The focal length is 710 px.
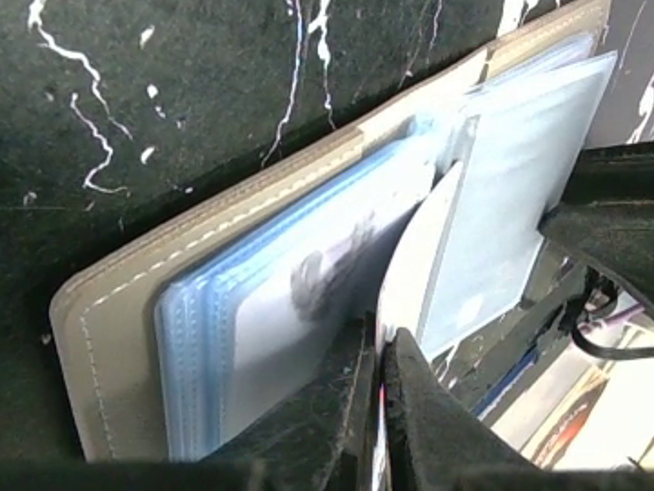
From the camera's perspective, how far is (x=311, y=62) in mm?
110

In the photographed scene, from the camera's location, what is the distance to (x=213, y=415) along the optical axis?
129 millimetres

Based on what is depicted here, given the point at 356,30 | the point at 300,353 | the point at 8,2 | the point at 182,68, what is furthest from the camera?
the point at 300,353

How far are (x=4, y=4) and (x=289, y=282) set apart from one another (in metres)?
0.069

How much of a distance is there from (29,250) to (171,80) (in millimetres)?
27

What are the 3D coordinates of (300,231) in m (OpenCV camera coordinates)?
(-0.004, -0.002, 0.123)

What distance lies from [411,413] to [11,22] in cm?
6.4

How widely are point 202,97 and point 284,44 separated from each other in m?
0.015

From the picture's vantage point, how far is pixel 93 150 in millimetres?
89

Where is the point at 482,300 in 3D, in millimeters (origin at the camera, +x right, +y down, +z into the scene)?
(47, 17, 214)

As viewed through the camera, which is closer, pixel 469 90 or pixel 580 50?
pixel 469 90

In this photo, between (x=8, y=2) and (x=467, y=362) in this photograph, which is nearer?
(x=8, y=2)

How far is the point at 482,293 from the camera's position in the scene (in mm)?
211

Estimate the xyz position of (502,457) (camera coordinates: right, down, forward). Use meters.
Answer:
(0.020, 0.024, 0.079)

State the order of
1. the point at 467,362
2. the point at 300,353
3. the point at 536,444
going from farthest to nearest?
the point at 536,444 > the point at 467,362 > the point at 300,353

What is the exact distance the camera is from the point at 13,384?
101 mm

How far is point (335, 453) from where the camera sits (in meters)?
0.080

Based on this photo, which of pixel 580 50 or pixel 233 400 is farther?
pixel 580 50

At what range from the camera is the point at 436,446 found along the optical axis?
8.1cm

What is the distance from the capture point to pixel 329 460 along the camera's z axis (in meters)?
0.077

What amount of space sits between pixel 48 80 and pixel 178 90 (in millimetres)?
18

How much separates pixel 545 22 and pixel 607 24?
0.051 m

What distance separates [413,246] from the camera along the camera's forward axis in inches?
6.17
